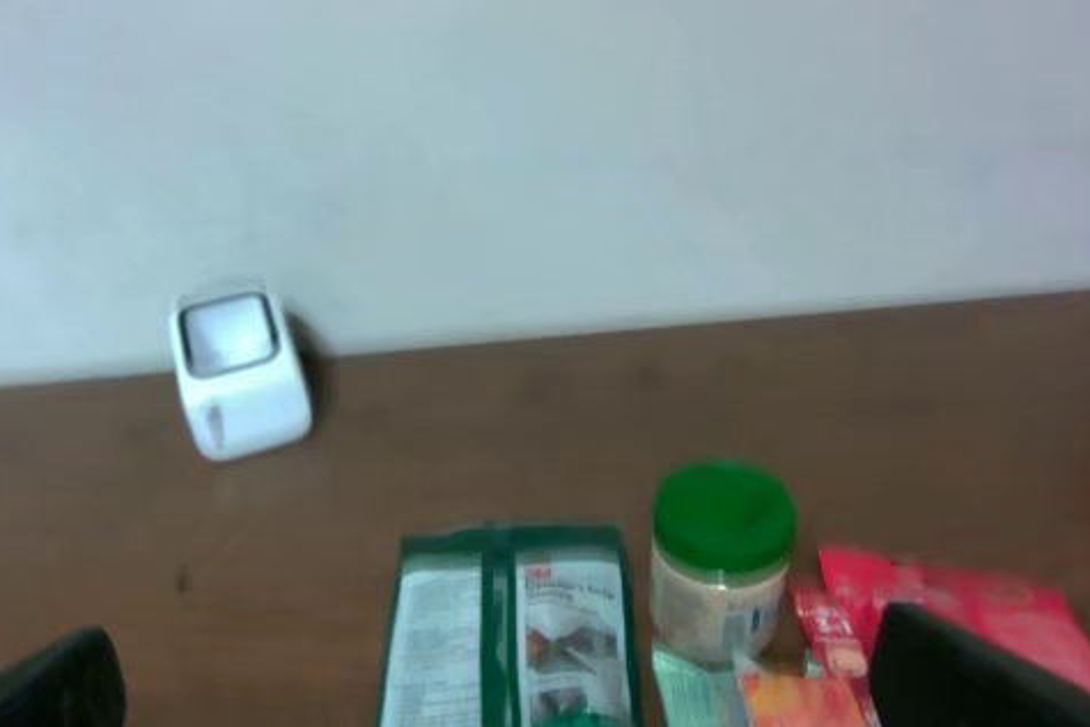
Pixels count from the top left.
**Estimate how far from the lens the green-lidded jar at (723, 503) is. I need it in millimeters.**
361 millimeters

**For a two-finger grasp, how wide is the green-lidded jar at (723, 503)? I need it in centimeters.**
6.2 centimeters

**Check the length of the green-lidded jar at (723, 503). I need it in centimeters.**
10.1 centimeters

